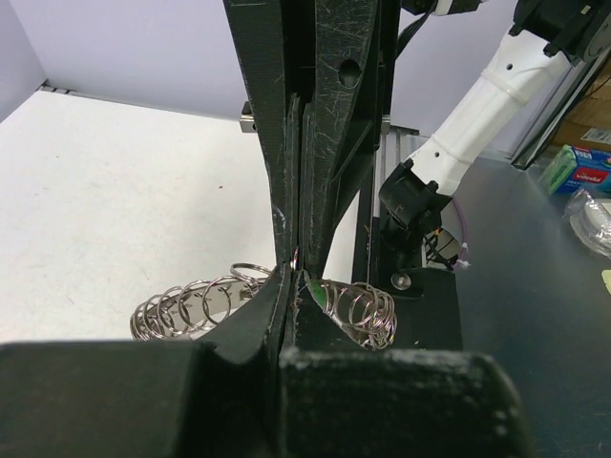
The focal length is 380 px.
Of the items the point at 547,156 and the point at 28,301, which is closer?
the point at 28,301

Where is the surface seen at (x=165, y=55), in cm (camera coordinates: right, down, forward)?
(-27.6, -35.6, 74.6)

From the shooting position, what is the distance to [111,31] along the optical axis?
28.52 inches

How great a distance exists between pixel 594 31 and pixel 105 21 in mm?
775

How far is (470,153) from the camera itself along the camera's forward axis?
1.482 feet

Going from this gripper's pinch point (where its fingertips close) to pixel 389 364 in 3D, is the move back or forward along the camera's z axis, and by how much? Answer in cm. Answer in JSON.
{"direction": "back", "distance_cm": 11.7}

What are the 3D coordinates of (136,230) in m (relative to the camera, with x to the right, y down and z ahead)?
(-0.262, -0.005, 0.586)

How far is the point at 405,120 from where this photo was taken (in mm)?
780

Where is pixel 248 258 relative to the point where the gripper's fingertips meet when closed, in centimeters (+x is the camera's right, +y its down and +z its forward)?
(-7.8, 2.0, 42.2)

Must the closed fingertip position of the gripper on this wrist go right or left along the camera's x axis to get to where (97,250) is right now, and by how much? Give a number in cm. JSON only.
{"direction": "left", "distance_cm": 30.3}

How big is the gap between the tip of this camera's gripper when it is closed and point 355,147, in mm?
61

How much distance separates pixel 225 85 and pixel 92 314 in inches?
20.33

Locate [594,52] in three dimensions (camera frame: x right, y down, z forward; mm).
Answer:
(289, -180, 370)

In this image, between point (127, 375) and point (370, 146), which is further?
point (370, 146)

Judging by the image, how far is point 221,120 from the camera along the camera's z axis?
0.772 m

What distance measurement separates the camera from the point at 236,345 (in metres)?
0.074

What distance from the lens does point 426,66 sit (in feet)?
2.251

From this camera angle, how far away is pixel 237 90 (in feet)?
2.563

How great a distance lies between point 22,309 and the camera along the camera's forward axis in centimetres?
49.2

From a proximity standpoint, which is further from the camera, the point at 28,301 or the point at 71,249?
the point at 71,249

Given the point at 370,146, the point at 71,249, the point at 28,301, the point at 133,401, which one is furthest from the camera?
the point at 71,249

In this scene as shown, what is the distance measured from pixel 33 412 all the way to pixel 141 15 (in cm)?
83.2

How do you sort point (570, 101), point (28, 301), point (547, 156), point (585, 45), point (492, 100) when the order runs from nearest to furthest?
point (585, 45) < point (492, 100) < point (28, 301) < point (570, 101) < point (547, 156)

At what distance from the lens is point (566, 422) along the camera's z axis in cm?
46.0

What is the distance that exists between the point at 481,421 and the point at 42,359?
38 mm

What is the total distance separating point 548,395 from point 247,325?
0.545 m

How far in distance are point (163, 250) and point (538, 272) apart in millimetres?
594
